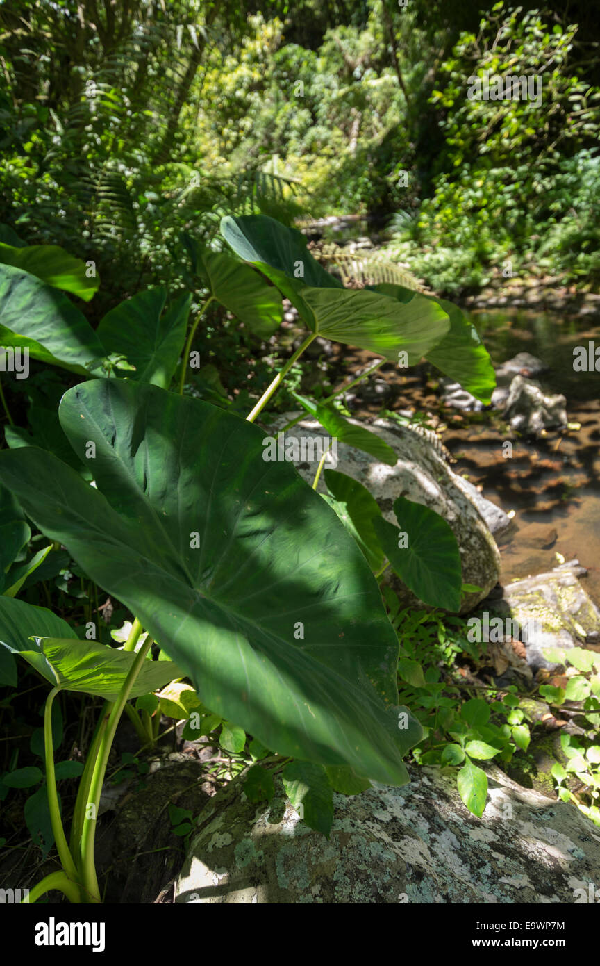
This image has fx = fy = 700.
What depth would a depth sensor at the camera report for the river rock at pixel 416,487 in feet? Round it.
approximately 5 ft
